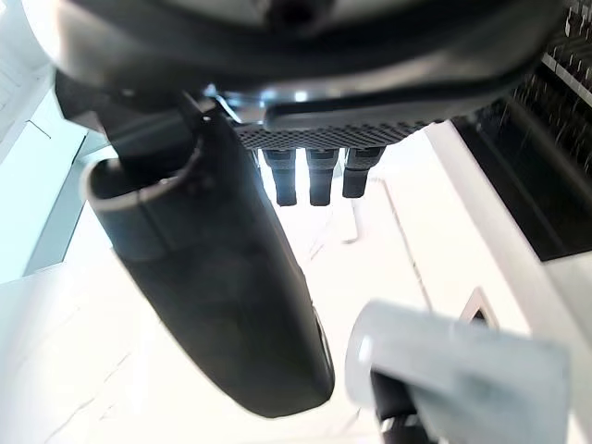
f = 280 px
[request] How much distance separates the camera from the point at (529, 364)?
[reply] Relative to the camera, the point at (529, 364) sits at a depth of 0.142 m.
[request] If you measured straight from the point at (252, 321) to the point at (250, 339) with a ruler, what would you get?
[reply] As the crow flies, the point at (252, 321) to the point at (250, 339) is 0.005 m.
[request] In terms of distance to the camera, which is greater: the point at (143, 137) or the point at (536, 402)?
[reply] Between the point at (143, 137) and the point at (536, 402), the greater distance from the camera belongs to the point at (536, 402).
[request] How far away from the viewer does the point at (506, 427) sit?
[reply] The depth of the point at (506, 427) is 0.135 m.
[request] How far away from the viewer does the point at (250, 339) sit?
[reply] The point at (250, 339) has a depth from the camera of 0.067 m.
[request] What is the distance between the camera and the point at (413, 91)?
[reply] Seen from the camera, the point at (413, 91) lies at a depth of 0.051 m.
